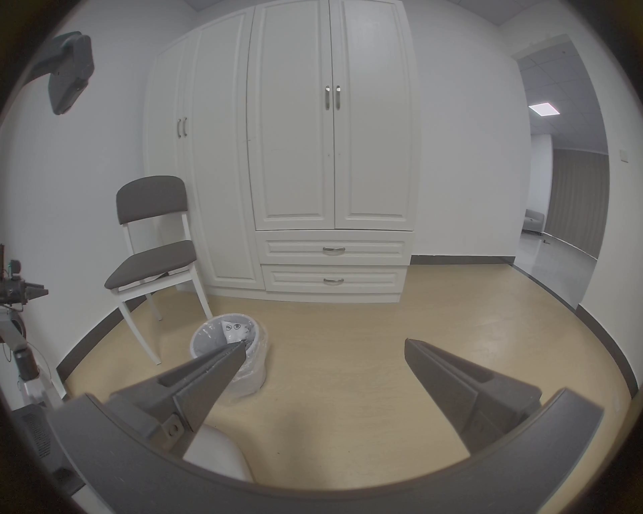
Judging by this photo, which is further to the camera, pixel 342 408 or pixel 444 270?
pixel 444 270

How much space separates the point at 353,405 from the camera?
475 mm

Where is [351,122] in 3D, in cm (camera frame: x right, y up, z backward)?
(12.7, 58.2, -62.8)

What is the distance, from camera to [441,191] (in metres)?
1.188

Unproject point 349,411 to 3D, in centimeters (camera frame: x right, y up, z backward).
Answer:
(9.2, -50.9, -45.5)

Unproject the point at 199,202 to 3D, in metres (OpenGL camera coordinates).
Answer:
(-0.667, 0.300, -0.807)

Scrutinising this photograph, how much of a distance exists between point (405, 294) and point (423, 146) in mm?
1106

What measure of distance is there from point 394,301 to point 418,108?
3.339 feet

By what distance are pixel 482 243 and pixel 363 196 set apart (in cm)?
149.0

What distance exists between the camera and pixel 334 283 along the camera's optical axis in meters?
0.943

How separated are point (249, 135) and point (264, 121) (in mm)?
92

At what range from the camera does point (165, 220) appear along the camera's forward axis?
0.852 meters

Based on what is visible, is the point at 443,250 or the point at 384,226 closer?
the point at 384,226

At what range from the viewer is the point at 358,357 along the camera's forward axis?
66.2 centimetres

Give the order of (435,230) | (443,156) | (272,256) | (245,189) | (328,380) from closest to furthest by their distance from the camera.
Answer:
(328,380), (245,189), (272,256), (443,156), (435,230)

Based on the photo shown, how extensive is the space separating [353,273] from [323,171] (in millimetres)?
524

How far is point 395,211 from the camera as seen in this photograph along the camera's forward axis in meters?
0.772

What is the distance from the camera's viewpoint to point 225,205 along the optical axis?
80.9 cm

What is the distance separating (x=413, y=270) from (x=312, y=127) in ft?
4.216

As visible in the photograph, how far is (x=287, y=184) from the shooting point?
75.7 centimetres

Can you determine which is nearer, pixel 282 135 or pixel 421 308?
pixel 282 135

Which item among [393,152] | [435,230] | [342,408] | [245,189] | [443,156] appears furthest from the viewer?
[435,230]

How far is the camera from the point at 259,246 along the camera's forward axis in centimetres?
87.6
